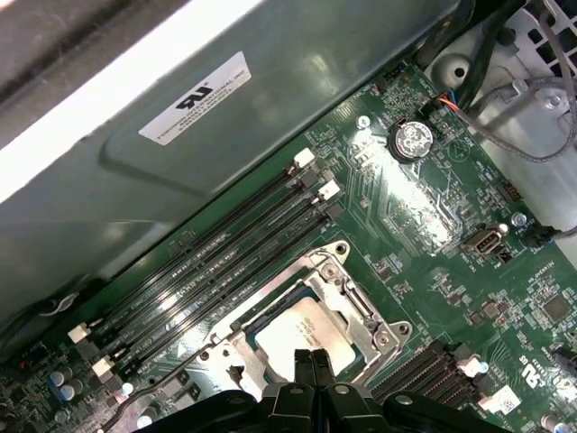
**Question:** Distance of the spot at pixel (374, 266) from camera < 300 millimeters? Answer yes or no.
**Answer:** Yes

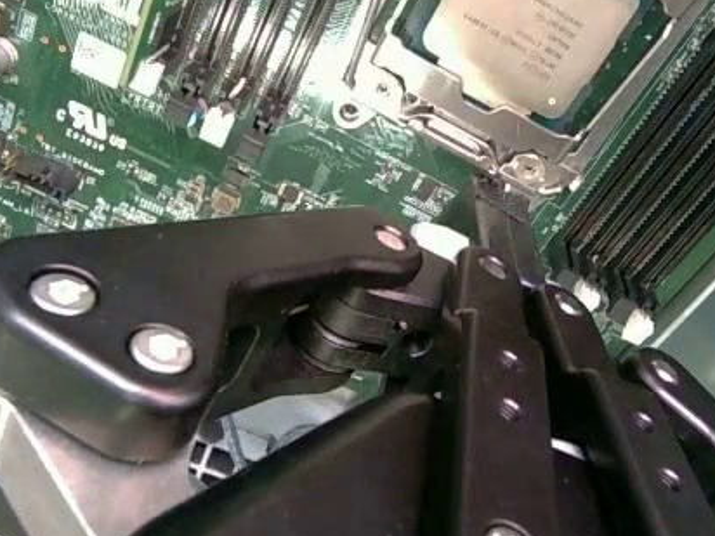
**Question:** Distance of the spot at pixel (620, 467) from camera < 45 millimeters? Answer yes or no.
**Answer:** No

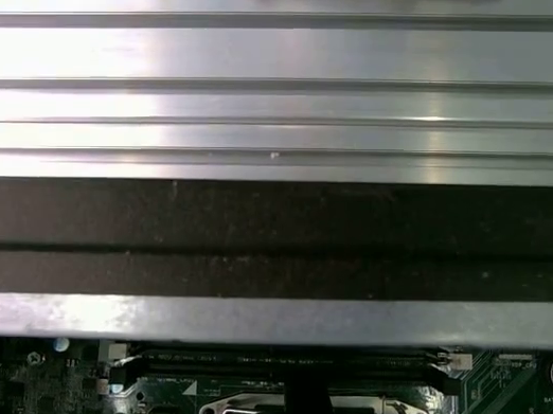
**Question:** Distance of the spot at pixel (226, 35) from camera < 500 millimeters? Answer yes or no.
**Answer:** Yes

